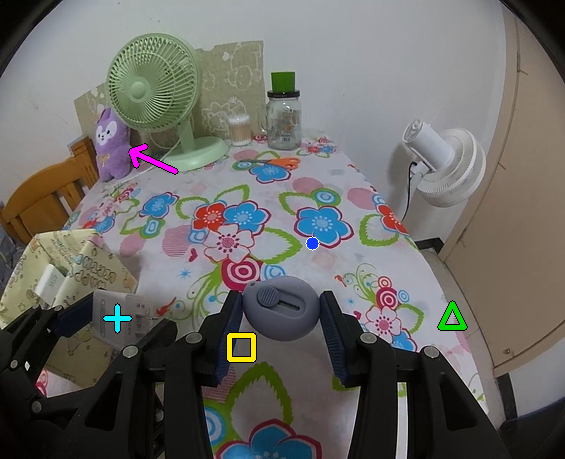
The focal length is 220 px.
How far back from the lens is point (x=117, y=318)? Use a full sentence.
By my estimate, point (x=117, y=318) is 0.10 m from the camera.
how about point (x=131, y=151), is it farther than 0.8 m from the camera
no
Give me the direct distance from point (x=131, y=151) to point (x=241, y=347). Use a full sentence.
Measured in 3D, the distance from point (x=131, y=151) to point (x=241, y=347) is 0.56 m.
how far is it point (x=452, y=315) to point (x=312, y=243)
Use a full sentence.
The direct distance between point (x=452, y=315) and point (x=312, y=243) works out to 0.20 m.
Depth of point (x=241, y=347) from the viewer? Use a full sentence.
The camera sees point (x=241, y=347) at a depth of 0.18 m.
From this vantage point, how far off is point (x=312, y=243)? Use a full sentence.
The distance from the camera to point (x=312, y=243) is 0.27 m.
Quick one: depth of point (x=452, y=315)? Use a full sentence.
In this image, the depth of point (x=452, y=315) is roughly 0.19 m.
